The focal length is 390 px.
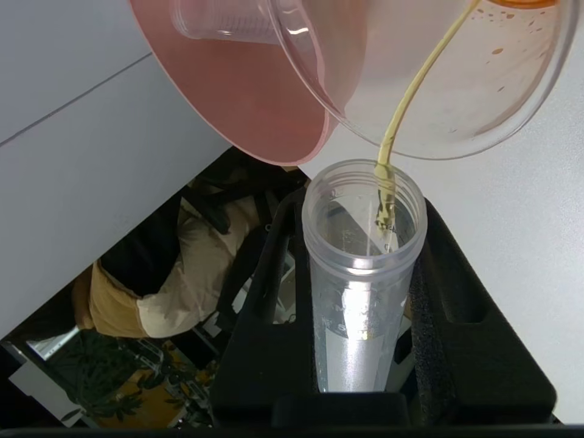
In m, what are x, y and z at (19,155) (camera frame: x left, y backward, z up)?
(0.243, -0.368, 0.057)

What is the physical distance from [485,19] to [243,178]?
37.70 inches

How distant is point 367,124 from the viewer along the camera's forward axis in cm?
29.0

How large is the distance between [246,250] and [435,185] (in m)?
0.912

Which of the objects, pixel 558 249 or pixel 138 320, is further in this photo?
pixel 138 320

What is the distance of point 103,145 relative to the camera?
0.459m

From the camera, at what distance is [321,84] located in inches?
6.41

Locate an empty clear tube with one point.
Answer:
(218, 24)

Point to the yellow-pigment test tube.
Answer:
[357,316]

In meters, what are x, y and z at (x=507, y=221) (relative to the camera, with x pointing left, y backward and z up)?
(-0.145, -0.253, -0.002)

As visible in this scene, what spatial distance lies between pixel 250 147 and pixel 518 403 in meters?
0.224

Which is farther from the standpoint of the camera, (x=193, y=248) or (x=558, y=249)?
(x=193, y=248)

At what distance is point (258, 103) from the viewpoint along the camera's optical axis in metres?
0.271

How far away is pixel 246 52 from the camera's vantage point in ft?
0.891

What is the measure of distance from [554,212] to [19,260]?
0.564 meters

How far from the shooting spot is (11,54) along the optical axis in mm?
288

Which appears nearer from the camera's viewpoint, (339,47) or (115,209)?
(339,47)

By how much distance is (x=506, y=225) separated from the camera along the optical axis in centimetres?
25.5

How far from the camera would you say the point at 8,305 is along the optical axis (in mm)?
563
